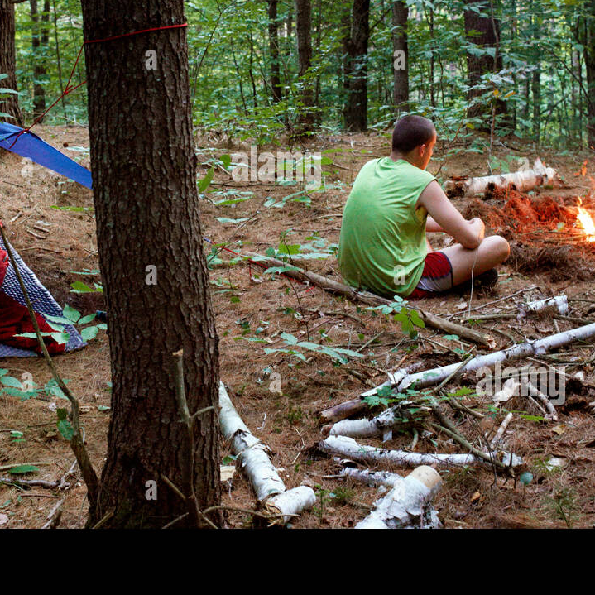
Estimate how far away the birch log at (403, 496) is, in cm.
226.6
